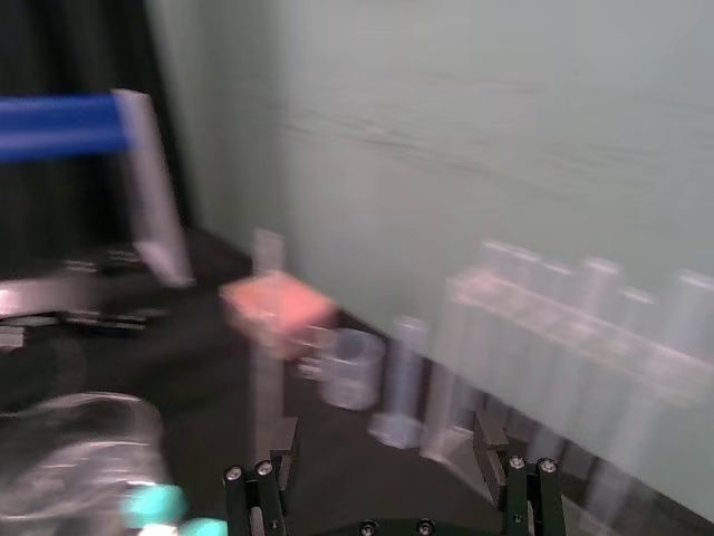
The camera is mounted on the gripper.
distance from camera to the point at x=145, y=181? 0.63 m
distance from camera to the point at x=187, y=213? 1.05 m
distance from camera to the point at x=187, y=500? 0.37 m
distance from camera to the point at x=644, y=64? 0.51 m
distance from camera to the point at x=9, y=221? 1.04 m
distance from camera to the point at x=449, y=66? 0.69 m
